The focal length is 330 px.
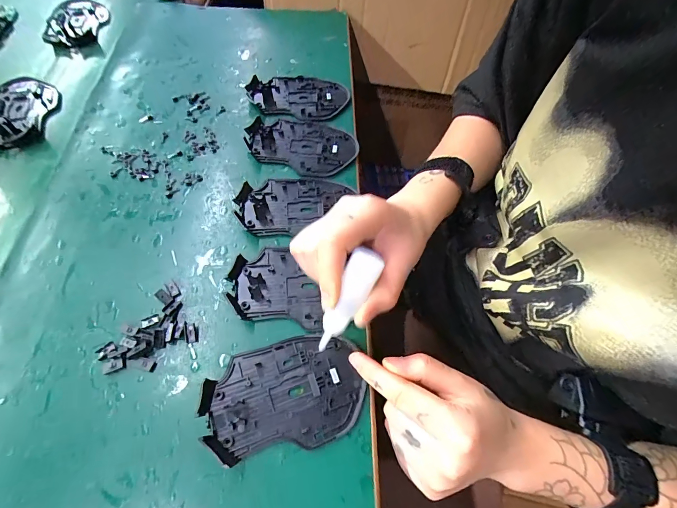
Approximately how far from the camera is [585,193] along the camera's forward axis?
0.709 feet

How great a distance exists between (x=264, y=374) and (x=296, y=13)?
1.613 feet

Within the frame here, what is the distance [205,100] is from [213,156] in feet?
0.289

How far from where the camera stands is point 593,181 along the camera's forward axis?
8.36 inches

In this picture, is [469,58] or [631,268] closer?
[631,268]

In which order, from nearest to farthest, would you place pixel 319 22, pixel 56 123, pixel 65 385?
pixel 65 385 → pixel 56 123 → pixel 319 22

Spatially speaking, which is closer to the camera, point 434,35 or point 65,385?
point 65,385

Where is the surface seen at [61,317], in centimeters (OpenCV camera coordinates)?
(-21.6, 4.9, 26.0)

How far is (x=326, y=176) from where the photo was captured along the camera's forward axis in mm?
340

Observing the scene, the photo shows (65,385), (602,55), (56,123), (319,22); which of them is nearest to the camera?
(602,55)

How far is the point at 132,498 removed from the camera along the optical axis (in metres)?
0.206

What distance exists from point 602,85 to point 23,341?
0.437 metres

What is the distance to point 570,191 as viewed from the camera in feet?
0.744

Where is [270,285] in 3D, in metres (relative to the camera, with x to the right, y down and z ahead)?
(-0.057, 0.027, 0.281)

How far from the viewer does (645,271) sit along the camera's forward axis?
0.199 m

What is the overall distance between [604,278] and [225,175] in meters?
0.326

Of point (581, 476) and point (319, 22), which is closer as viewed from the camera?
point (581, 476)

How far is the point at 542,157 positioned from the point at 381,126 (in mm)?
493

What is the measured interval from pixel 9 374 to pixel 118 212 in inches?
5.77

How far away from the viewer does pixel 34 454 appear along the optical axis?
218 millimetres

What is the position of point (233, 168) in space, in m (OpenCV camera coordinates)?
(-0.108, -0.087, 0.343)

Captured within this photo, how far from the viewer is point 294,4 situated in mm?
595

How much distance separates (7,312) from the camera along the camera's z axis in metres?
0.262
